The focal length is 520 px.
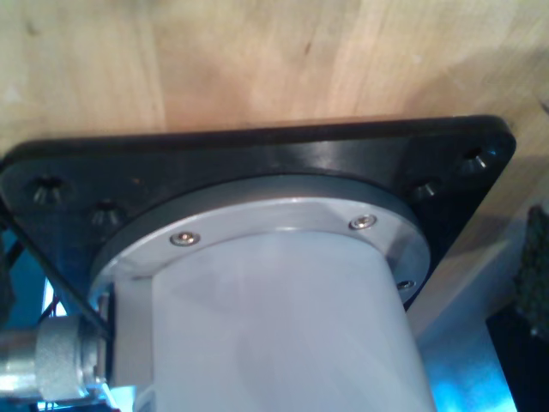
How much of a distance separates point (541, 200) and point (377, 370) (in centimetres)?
9.7

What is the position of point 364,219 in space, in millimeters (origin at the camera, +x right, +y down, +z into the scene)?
(26, 3, 150)

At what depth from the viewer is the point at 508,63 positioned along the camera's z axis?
0.130 m

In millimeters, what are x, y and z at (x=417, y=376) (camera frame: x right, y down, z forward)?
(39, 45, 143)

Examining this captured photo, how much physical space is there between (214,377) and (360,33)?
3.49 inches

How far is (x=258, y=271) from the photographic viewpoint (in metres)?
0.142

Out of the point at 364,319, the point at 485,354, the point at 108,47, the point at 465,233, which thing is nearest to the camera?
the point at 108,47

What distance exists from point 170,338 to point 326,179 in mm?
60

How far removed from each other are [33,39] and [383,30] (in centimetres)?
7.3

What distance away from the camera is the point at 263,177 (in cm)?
14.0

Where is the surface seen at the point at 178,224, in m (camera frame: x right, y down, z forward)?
(-0.025, 0.004, 0.138)

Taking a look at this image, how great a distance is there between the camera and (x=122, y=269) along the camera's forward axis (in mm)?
151

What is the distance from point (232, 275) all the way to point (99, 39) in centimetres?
6.8

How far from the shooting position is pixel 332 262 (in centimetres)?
14.8

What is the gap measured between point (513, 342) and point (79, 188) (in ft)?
0.620

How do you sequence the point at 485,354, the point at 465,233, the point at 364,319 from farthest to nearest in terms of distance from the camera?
the point at 485,354 → the point at 465,233 → the point at 364,319

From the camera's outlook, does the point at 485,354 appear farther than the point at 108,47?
Yes

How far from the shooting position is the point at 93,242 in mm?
154

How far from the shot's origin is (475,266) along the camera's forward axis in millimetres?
224

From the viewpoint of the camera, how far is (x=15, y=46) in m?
0.105

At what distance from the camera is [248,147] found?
0.130 metres

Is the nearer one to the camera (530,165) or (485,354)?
(530,165)

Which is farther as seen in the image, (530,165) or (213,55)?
(530,165)
